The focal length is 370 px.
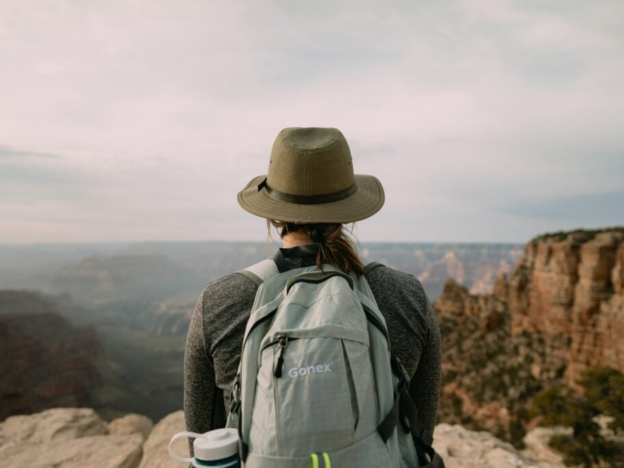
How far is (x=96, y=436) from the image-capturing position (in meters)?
5.02

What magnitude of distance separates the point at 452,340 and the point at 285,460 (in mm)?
33347

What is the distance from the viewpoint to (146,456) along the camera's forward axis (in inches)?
180

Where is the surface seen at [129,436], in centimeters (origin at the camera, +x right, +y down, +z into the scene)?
(-247, 274, 503)

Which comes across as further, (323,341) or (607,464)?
(607,464)

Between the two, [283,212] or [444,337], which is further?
[444,337]

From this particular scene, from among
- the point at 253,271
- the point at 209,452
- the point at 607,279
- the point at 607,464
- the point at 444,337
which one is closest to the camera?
the point at 209,452

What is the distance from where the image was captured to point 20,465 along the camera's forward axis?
428 cm

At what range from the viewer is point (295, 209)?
180 centimetres

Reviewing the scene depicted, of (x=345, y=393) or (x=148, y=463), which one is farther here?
(x=148, y=463)

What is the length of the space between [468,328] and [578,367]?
34.0 feet

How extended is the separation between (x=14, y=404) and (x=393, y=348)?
227 feet

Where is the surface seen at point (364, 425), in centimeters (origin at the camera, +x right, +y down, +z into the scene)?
(20, 73, 142)

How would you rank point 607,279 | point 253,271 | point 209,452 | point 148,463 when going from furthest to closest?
point 607,279
point 148,463
point 253,271
point 209,452

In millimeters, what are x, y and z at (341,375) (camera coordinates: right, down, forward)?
(111, 534, 1402)

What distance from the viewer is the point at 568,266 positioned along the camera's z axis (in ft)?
77.1

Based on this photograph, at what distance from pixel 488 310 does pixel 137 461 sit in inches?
1321

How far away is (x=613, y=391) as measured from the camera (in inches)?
529

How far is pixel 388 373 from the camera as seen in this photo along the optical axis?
1540 mm

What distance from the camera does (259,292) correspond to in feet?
5.33

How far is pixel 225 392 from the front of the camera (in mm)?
1795

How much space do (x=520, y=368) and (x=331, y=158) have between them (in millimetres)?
28964

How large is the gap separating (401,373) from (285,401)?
0.54 metres
